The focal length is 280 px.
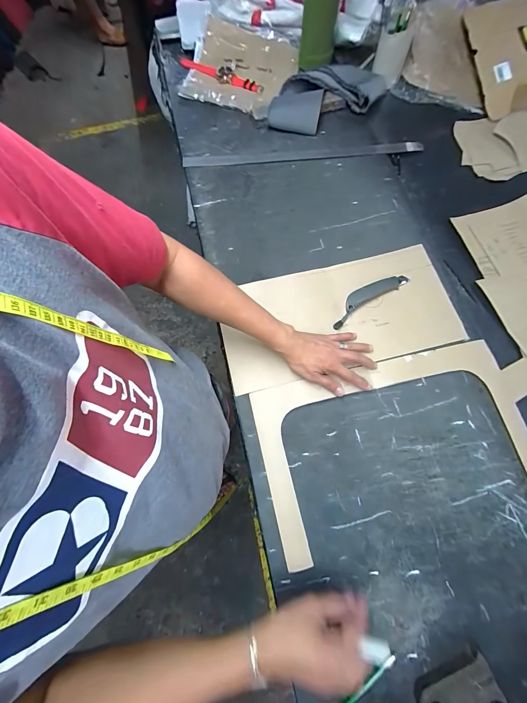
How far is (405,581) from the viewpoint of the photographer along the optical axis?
43.9 centimetres

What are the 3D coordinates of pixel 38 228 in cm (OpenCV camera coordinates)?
(-15.4, -8.4, 18.9)

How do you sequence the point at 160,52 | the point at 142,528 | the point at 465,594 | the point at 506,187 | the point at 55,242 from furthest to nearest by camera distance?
1. the point at 160,52
2. the point at 506,187
3. the point at 465,594
4. the point at 142,528
5. the point at 55,242

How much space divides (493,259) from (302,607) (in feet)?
2.535

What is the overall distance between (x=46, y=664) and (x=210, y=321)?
138.0cm

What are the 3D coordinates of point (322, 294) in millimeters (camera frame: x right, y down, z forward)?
(125, -122, 588)

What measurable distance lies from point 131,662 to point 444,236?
903mm

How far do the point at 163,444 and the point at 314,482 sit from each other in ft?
1.014

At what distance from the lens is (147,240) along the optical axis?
31.8cm

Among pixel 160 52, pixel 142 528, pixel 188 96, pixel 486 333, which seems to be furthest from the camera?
pixel 160 52

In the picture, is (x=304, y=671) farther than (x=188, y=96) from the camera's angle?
No

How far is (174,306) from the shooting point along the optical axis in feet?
4.992

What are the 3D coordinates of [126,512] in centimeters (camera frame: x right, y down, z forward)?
(-13.0, 15.3, 26.2)

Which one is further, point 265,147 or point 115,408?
point 265,147

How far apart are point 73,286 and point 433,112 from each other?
104.7 centimetres

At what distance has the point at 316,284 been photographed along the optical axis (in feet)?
1.952

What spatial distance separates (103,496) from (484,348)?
0.662 metres

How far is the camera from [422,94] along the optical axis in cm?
78.0

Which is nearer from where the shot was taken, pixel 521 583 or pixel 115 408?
pixel 115 408

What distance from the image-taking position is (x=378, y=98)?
2.573 feet

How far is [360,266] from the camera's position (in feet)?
2.006

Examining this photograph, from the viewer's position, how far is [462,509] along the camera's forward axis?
1.527ft

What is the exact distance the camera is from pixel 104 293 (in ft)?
0.826
